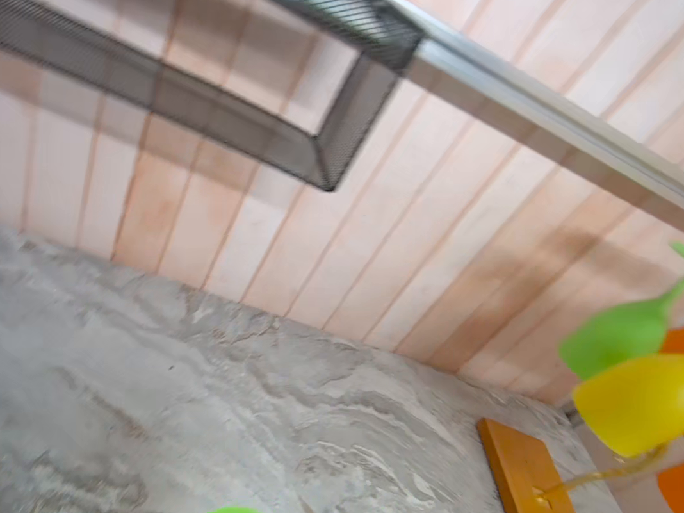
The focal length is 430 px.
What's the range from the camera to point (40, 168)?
47.3 cm.

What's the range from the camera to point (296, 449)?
49.4 cm.

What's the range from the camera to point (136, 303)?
50.8 cm.

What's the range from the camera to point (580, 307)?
80.6 cm.

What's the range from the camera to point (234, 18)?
45.3 cm.

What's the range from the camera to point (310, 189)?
57.9 cm.

